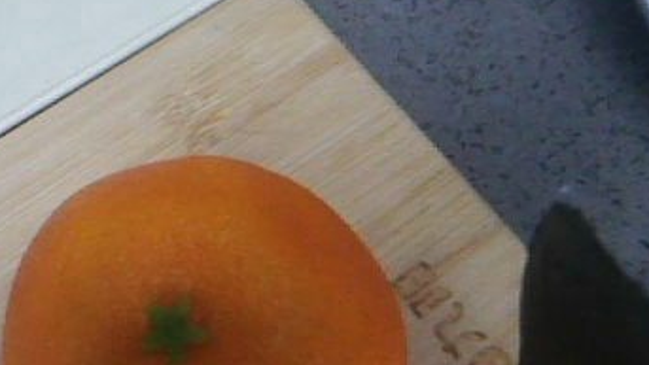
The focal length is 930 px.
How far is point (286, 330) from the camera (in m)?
0.15
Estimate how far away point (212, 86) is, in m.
0.23
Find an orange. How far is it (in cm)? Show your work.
Location: (205, 354)
Endpoints: (4, 364), (403, 364)
Size in pixels = 403 − 4 = 399 px
Real size ≈ 7.0 cm
Depth = focal length × real size / size in pixels = 930 × 7.0 / 399 = 16.3 cm
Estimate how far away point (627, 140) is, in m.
0.23
